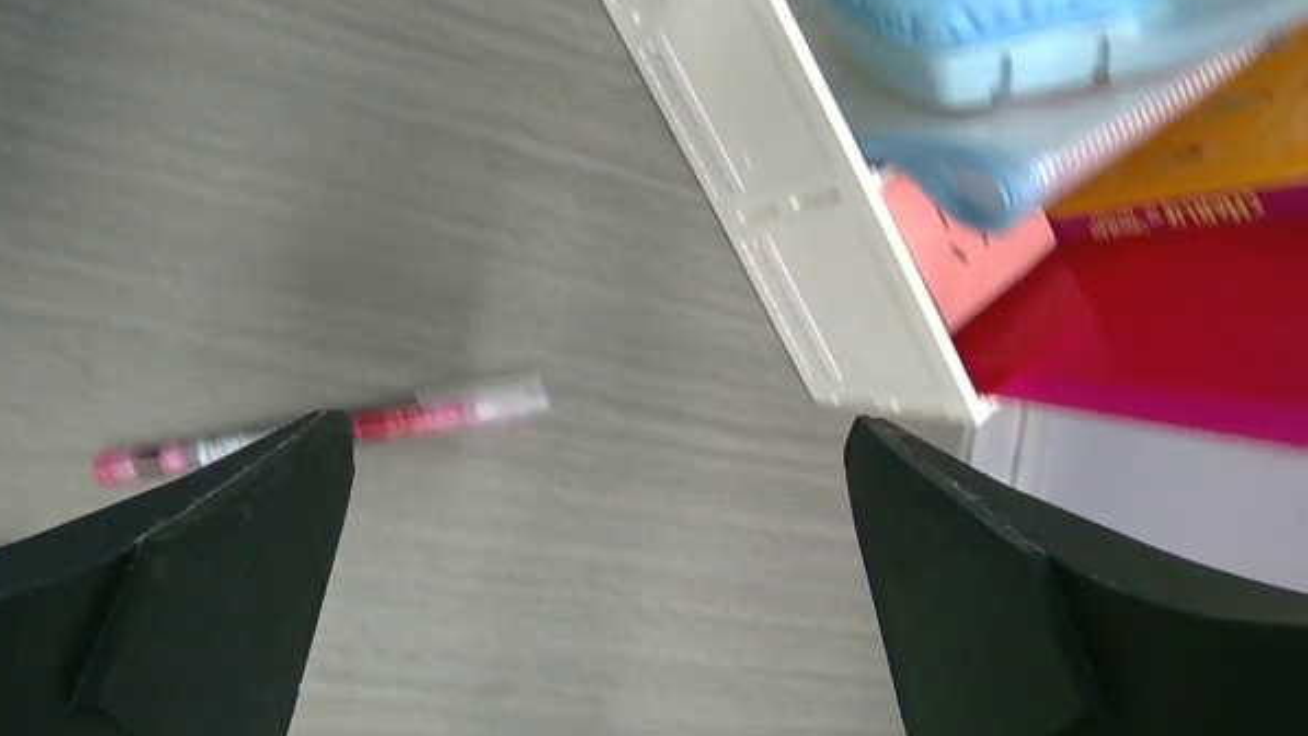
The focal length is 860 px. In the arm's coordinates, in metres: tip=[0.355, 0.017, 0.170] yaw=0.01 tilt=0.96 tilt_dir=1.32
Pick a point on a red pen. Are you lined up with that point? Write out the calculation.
Red pen: at (472, 404)
Spot straight below the gripper: (450, 401)
Gap right in the picture ≈ 0.007 m
Gap up in the picture ≈ -0.001 m
Picture right, in the arm's axes = (cos(yaw), sin(yaw)) = (cos(0.01), sin(0.01)) = (1.000, 0.010)
Picture up, in the arm's axes = (-sin(yaw), cos(yaw)) = (-0.010, 1.000)
Move = gap right × picture right + gap up × picture up = 0.007 × (1.000, 0.010) + (-0.001) × (-0.010, 1.000) = (0.007, -0.001) m
Target = tip + move = (0.355, 0.017) + (0.007, -0.001) = (0.362, 0.016) m
Length of the move = √(0.007² + (-0.001)²) = 0.007 m
Lined up (within 0.02 m)? 0.007 < 0.02, so yes
